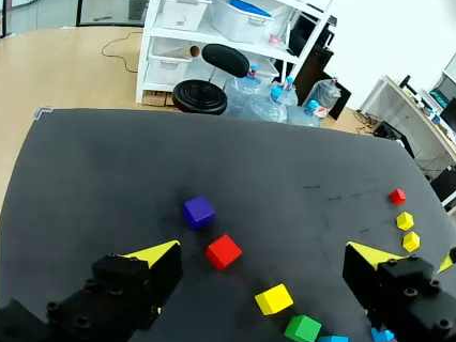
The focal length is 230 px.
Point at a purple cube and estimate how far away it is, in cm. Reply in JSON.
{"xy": [198, 212], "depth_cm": 26.9}
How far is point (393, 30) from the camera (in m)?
1.89
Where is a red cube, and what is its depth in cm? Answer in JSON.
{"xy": [224, 251], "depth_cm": 24.8}
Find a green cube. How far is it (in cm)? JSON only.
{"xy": [302, 329], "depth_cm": 21.1}
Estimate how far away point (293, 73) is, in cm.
167.0
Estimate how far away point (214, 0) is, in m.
1.27
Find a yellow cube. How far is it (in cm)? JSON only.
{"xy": [274, 299], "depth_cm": 22.8}
